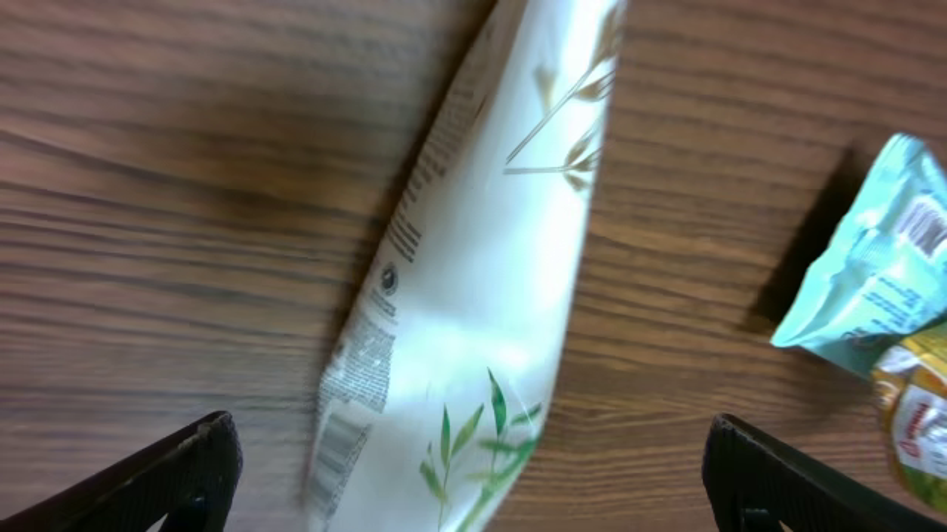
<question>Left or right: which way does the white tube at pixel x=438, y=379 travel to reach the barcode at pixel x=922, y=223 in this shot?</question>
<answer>right</answer>
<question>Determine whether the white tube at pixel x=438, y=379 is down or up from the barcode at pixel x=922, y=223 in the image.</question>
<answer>down</answer>
